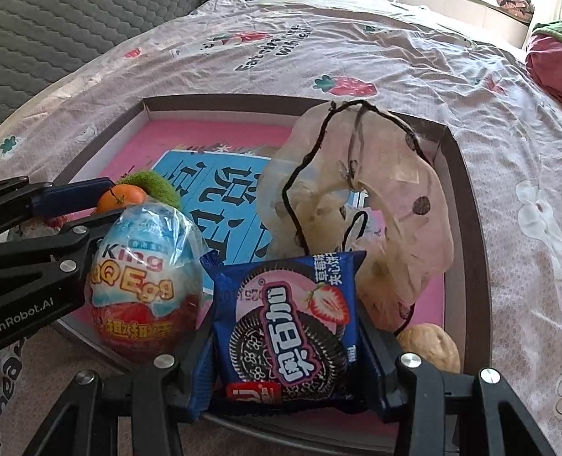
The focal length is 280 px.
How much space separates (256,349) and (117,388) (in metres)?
0.05

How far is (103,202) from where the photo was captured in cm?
15.1

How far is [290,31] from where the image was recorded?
44.6 cm

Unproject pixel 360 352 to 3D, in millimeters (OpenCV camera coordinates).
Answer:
(27, 43, 86)

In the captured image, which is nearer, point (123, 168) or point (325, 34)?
point (123, 168)

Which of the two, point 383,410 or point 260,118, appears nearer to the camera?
point 383,410

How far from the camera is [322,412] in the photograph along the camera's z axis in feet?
0.33

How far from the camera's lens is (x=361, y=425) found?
0.315ft

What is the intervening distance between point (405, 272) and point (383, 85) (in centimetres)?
29.1

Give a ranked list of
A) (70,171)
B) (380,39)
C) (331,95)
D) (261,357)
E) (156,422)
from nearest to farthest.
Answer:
(156,422), (261,357), (70,171), (331,95), (380,39)

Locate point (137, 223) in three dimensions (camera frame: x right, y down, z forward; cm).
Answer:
(-5.8, -0.2, 10.3)

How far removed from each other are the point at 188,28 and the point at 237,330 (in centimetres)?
70.8

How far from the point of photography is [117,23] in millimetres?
606

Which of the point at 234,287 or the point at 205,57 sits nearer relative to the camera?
the point at 234,287

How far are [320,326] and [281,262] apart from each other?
28mm

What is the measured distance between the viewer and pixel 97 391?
0.190 feet

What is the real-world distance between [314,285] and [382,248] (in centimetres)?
3.5

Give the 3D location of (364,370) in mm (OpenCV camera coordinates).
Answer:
(27, 47, 81)

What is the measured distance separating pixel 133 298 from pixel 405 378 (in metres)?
0.10

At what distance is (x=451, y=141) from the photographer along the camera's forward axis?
0.584ft

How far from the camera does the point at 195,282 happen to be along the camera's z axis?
4.50 inches

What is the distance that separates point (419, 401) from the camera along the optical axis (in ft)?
0.18

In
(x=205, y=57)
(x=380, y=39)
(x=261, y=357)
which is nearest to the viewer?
(x=261, y=357)
